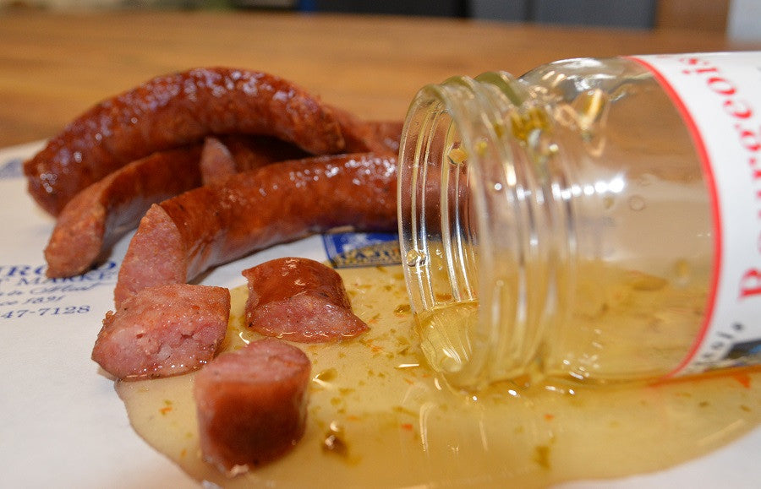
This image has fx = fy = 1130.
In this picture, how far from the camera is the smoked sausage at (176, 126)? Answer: Approximately 14.3 inches.
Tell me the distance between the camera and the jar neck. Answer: Approximately 10.1 inches.
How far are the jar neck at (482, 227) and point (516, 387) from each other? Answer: Approximately 2.1 inches.
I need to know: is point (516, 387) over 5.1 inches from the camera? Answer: Yes.
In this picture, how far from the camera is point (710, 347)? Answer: Approximately 10.4 inches.
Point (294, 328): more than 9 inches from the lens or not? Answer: Yes.
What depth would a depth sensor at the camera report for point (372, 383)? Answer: Approximately 11.5 inches.
